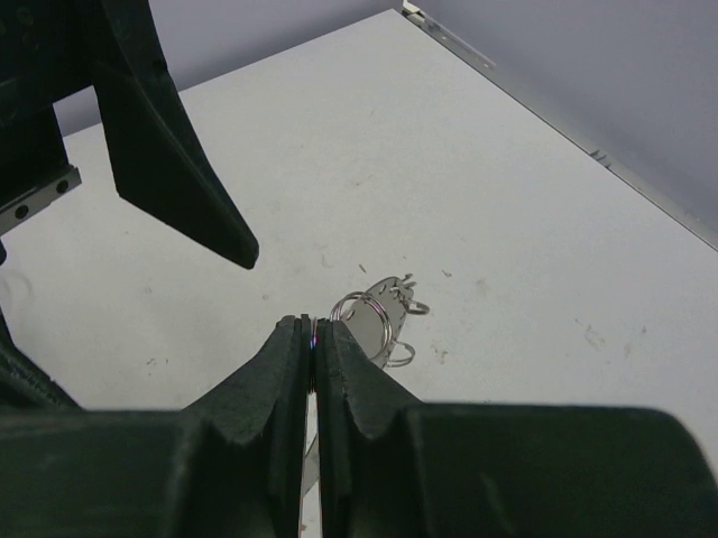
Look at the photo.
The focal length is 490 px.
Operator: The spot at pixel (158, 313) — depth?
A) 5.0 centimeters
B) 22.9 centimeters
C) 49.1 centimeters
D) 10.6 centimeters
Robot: C) 49.1 centimeters
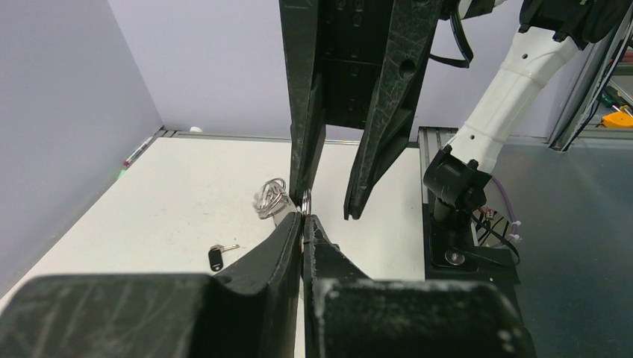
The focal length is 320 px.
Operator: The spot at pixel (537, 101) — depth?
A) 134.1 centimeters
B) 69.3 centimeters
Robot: B) 69.3 centimeters
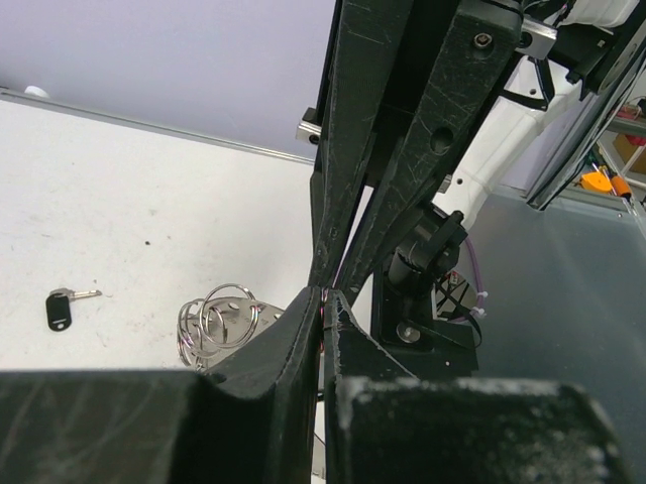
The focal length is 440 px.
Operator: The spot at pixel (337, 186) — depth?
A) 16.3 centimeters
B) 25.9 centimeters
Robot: A) 16.3 centimeters
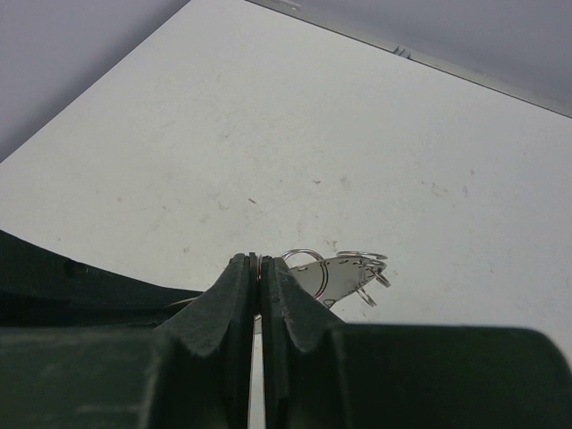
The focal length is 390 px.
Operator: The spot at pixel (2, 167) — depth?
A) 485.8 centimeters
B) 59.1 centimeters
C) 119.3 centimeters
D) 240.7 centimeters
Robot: B) 59.1 centimeters
